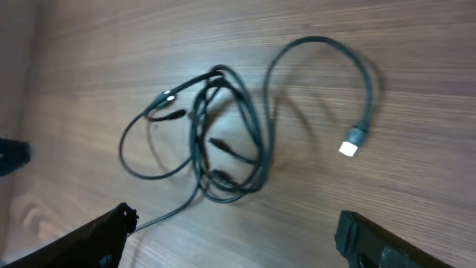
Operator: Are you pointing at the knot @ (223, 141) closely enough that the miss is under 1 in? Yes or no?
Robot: no
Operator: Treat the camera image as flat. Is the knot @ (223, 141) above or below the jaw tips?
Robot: above
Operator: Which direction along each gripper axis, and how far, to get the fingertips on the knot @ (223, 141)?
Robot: left 0.8 in; down 3.3 in; forward 9.5 in
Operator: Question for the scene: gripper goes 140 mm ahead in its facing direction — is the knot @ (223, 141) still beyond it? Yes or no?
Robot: yes
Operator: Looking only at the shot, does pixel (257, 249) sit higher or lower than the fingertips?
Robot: lower
